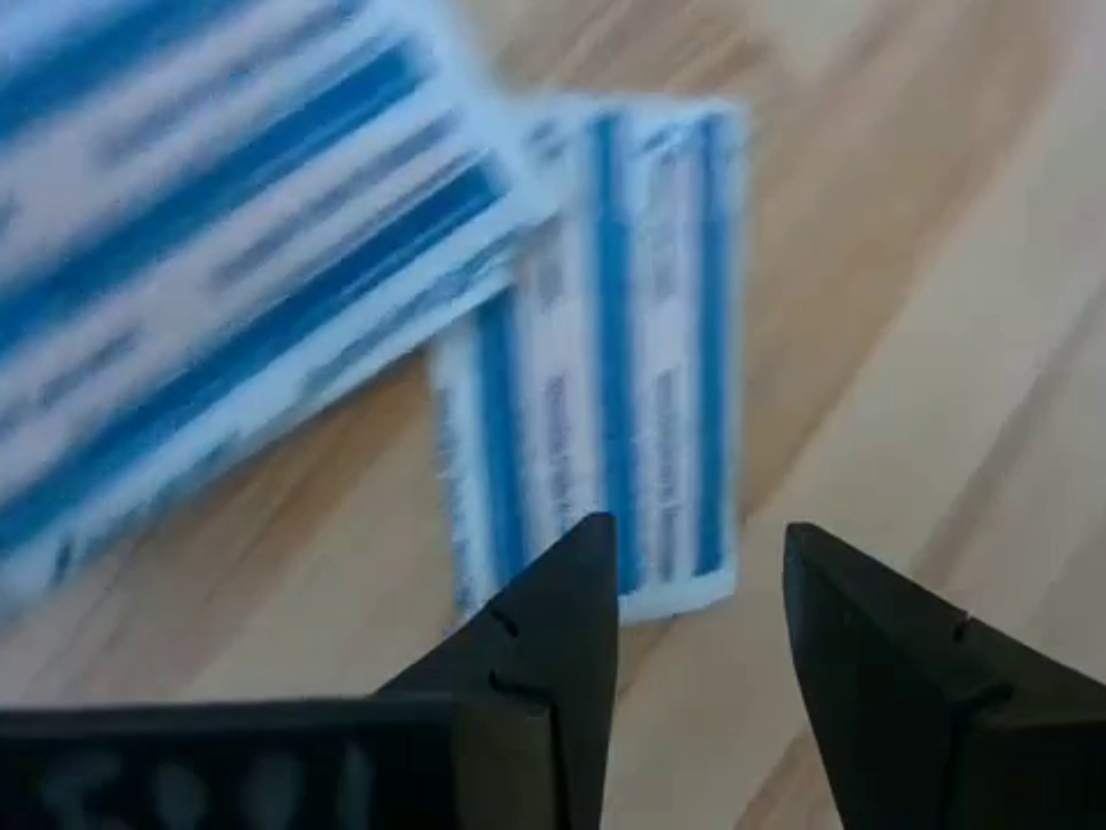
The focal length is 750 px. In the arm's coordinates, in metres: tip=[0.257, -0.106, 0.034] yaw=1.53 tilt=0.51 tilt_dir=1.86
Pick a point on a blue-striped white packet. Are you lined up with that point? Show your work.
Blue-striped white packet: pixel (586, 367)
Where the gripper would land: (633, 507)
Gap right in the picture: about -0.008 m
Gap up in the picture: about 0.025 m
Picture right, in the arm's axes = (cos(yaw), sin(yaw)) = (cos(1.53), sin(1.53)) = (0.041, 0.999)
Picture up, in the arm's axes = (-sin(yaw), cos(yaw)) = (-0.999, 0.041)
Move = gap right * picture right + gap up * picture up = -0.008 * (0.041, 0.999) + 0.025 * (-0.999, 0.041) = (-0.025, -0.007) m
Target = tip + move = (0.257, -0.106) + (-0.025, -0.007) = (0.232, -0.113) m
Distance to move = sqrt((-0.025)^2 + (-0.007)^2) = 0.026 m
Lined up (within 0.02 m)? 0.026 >= 0.02, so no
